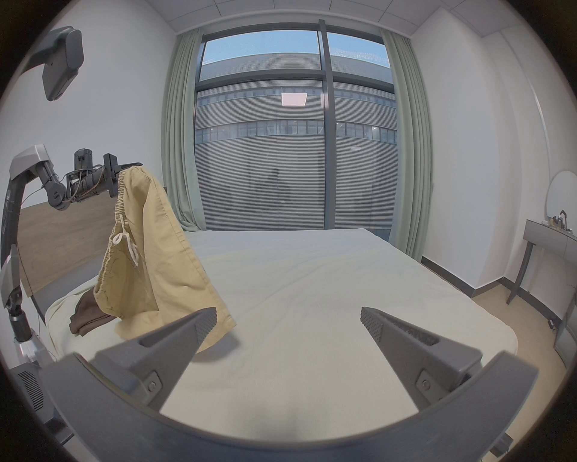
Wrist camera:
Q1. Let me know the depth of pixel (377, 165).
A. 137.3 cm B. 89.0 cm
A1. A. 137.3 cm

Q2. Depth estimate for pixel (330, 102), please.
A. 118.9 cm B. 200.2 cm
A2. A. 118.9 cm

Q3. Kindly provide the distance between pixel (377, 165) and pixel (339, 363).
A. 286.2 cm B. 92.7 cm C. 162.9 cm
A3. C. 162.9 cm

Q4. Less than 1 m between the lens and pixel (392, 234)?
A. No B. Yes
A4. A. No

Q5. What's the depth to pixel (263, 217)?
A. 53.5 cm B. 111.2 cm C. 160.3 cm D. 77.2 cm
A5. C. 160.3 cm

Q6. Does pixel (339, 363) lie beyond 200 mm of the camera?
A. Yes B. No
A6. A. Yes

